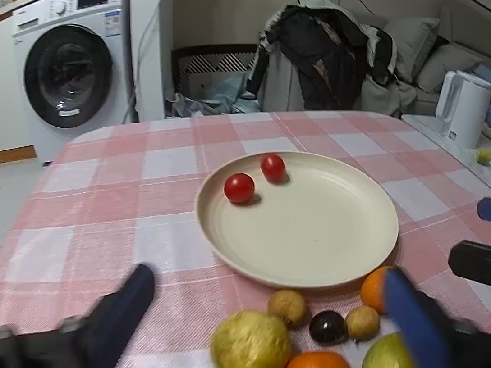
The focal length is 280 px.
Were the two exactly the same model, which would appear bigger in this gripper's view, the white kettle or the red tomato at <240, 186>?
the red tomato
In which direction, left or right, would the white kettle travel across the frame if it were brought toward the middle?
left
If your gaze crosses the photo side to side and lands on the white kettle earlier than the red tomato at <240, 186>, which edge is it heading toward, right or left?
left
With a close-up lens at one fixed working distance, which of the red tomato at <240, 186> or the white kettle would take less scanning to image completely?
the red tomato
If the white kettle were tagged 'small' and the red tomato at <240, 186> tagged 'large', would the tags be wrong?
yes
